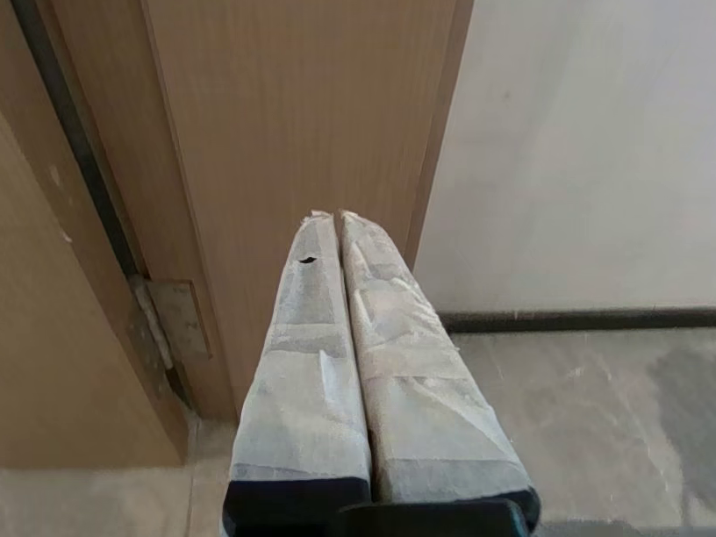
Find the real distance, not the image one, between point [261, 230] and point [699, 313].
798 millimeters
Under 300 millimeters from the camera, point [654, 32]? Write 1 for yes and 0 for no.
0
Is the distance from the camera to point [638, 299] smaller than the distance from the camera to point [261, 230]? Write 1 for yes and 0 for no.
0
